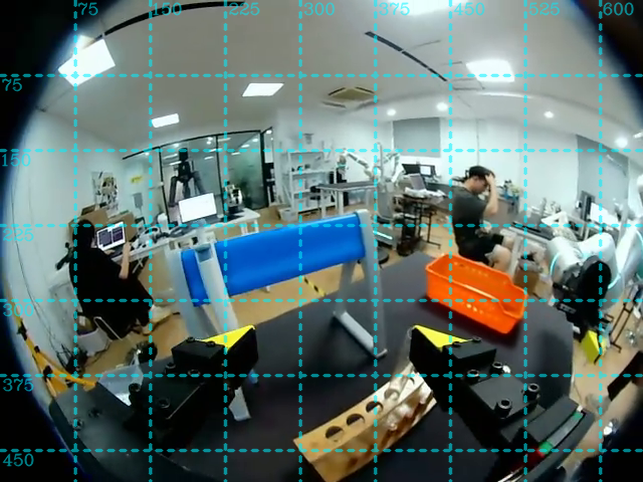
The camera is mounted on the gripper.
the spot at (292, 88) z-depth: 293 cm
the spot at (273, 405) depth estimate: 28 cm
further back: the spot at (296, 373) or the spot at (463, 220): The spot at (463, 220)
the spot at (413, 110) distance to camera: 406 cm
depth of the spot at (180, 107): 249 cm
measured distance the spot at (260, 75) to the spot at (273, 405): 357 cm
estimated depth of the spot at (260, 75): 221 cm
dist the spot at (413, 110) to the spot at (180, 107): 506 cm
